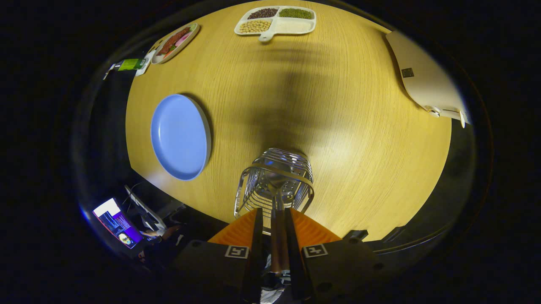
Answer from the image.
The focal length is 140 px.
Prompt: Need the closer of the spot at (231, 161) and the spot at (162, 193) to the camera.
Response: The spot at (231, 161), I think.

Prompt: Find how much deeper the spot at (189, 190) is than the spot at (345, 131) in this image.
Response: It's 13.3 cm deeper.

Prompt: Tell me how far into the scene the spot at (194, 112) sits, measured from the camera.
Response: 23.1 cm.

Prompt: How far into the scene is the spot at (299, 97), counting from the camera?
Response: Depth: 18.7 cm.

